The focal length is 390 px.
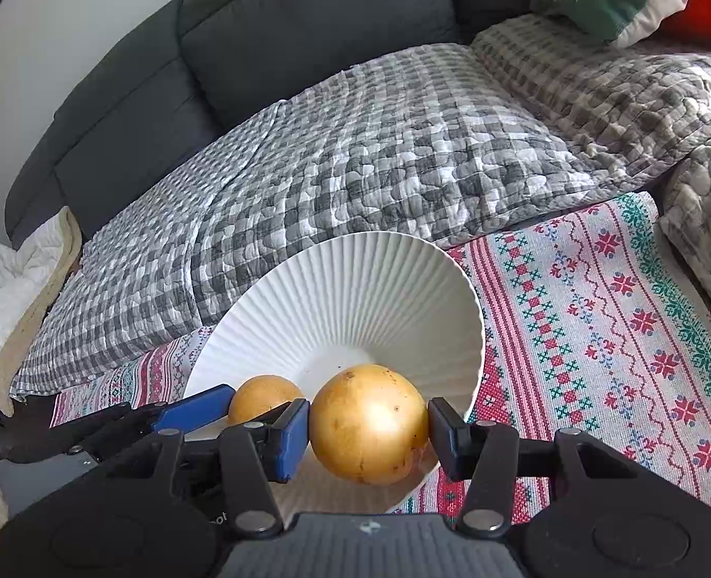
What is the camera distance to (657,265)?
0.178 m

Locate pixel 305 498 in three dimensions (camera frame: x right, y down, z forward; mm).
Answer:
(-26, 105, 174)

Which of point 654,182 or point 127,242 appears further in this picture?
point 127,242

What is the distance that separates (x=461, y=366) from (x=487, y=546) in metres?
0.130

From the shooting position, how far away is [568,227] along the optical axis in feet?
0.659

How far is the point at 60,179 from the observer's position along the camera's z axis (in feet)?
2.906

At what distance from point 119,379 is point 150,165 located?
621mm

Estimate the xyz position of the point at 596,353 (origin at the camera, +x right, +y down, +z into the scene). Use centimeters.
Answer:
(12.5, 3.1, 17.0)

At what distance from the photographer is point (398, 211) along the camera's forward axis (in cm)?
27.7

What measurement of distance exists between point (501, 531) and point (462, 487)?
124mm

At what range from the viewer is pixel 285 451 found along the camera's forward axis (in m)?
0.098

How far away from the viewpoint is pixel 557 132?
0.906 ft

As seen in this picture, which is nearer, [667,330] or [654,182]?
[667,330]

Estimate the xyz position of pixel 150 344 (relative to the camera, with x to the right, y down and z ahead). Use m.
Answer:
(-0.229, 0.058, 0.387)

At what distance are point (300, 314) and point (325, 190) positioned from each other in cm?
10.8

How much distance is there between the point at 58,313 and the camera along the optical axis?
0.602 metres

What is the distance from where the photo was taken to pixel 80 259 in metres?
0.880

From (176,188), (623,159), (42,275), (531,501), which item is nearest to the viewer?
(531,501)

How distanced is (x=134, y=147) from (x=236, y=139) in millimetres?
369

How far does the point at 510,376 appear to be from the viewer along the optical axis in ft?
0.619

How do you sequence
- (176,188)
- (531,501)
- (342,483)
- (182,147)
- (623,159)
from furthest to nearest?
1. (182,147)
2. (176,188)
3. (623,159)
4. (342,483)
5. (531,501)

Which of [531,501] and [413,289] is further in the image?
[413,289]

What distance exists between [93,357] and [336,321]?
0.382 m
